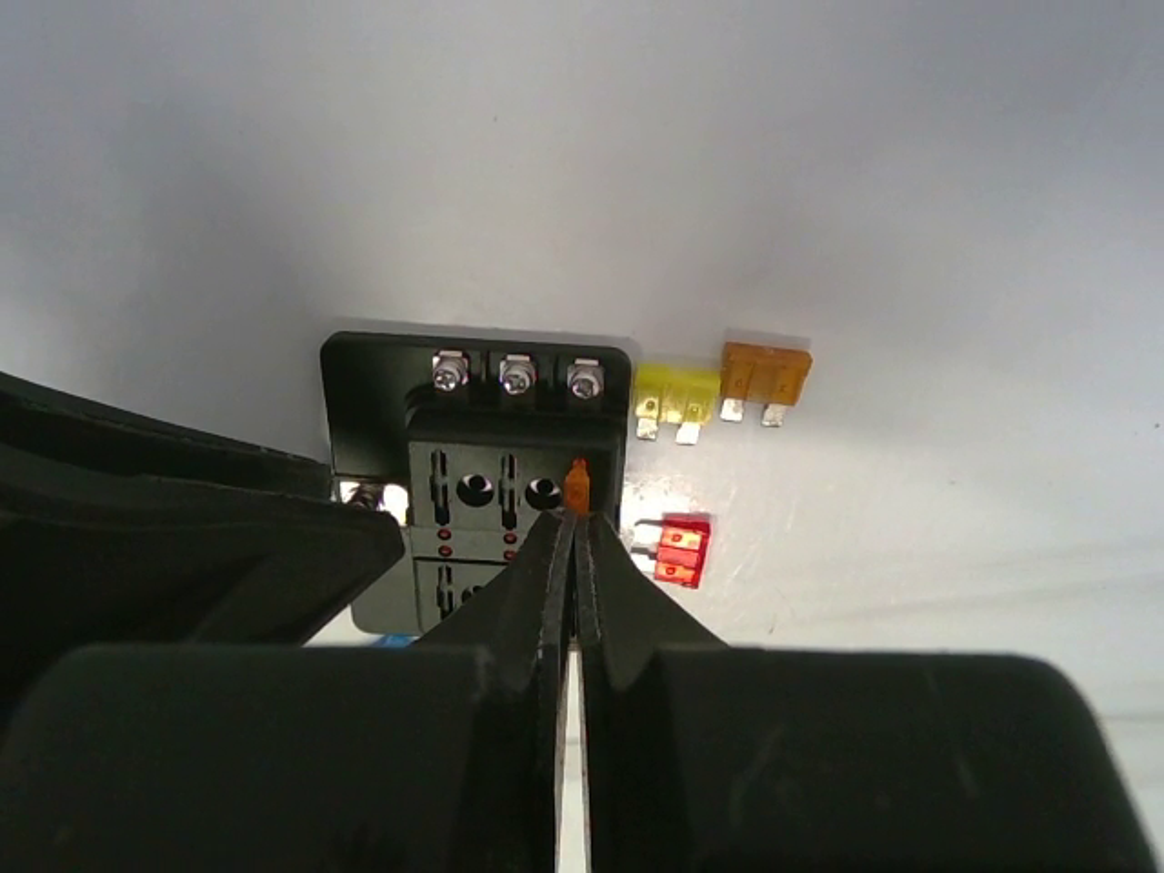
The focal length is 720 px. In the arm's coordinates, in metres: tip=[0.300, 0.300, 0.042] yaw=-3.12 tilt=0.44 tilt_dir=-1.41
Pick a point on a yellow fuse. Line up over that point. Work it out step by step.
Yellow fuse: pixel (673, 395)
Going straight down, the gripper lands at: (565, 499)
Gap right in the image ≈ 0.023 m
Gap up in the image ≈ 0.019 m
Image right, in the arm's axes = (cos(yaw), sin(yaw)) = (cos(-3.12), sin(-3.12)) = (-1.000, -0.022)
Image up, in the arm's axes = (-sin(yaw), cos(yaw)) = (0.022, -1.000)
Move = gap right × image right + gap up × image up = 0.023 × (-1.000, -0.022) + 0.019 × (0.022, -1.000) = (-0.023, -0.020) m
Target = tip + move = (0.300, 0.300) + (-0.023, -0.020) = (0.277, 0.280) m
Length of the move = √((-0.023)² + (-0.020)²) = 0.030 m
Lined up before the move (within 0.02 m)? 0.030 ≥ 0.02, so no
